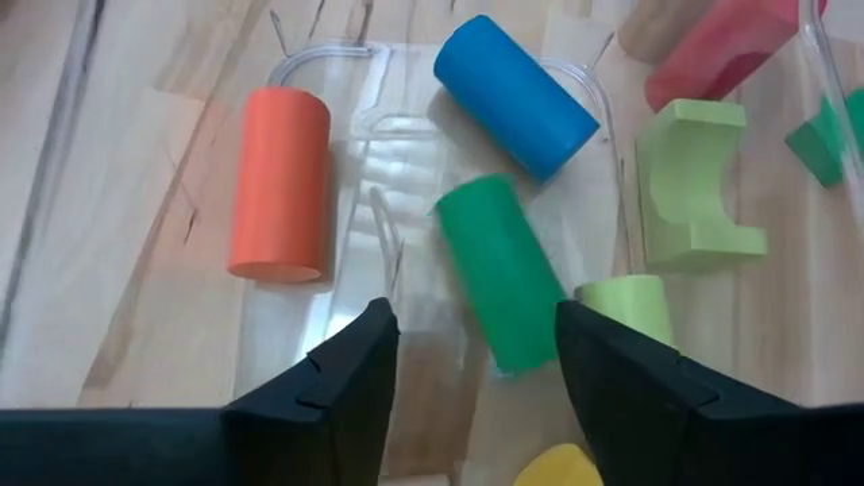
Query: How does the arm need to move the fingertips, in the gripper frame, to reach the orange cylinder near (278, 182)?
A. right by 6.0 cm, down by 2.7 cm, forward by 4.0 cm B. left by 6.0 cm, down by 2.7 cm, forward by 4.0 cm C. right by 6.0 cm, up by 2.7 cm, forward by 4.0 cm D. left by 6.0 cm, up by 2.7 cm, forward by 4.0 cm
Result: D
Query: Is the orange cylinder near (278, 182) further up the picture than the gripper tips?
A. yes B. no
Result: A
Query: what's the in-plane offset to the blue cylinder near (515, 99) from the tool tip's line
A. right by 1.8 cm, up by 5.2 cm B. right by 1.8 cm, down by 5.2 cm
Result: A
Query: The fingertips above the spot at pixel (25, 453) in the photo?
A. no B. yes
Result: B
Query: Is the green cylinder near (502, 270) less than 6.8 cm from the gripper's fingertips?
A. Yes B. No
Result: A
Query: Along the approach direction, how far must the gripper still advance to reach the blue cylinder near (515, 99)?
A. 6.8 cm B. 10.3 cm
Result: A
